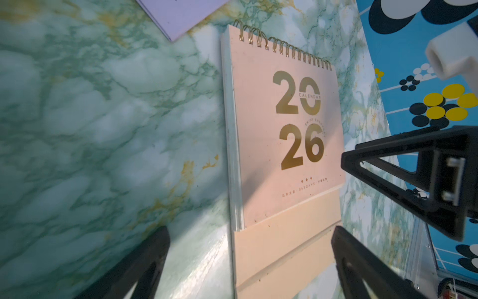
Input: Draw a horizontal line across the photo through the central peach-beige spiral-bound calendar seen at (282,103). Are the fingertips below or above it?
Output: Below
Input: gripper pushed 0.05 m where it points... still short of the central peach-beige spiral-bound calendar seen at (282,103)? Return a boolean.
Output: True
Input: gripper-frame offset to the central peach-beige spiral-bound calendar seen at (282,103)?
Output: 0.031 m right / 0.049 m up / 0.082 m forward
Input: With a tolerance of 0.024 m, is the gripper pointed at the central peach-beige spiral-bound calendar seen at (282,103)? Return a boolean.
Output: False
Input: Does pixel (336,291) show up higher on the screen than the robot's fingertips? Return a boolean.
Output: False
